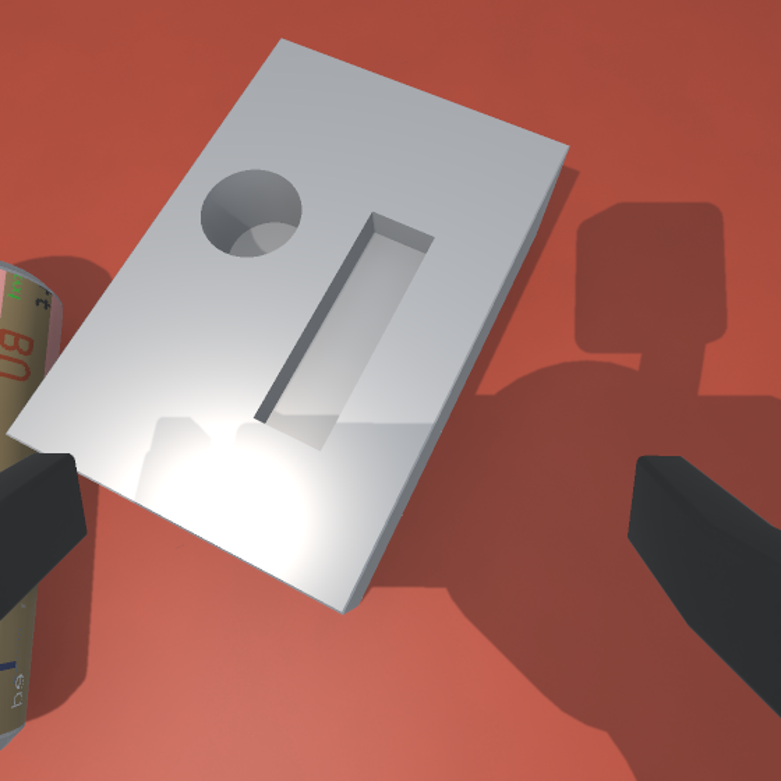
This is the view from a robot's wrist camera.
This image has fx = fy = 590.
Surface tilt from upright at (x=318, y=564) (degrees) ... 90
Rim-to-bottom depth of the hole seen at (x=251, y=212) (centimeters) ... 2.7
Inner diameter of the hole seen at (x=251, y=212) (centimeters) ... 2.9
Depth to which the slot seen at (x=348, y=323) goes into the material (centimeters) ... 1.1
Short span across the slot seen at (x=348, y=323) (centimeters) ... 2.0
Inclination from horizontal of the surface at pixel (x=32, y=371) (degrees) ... 81
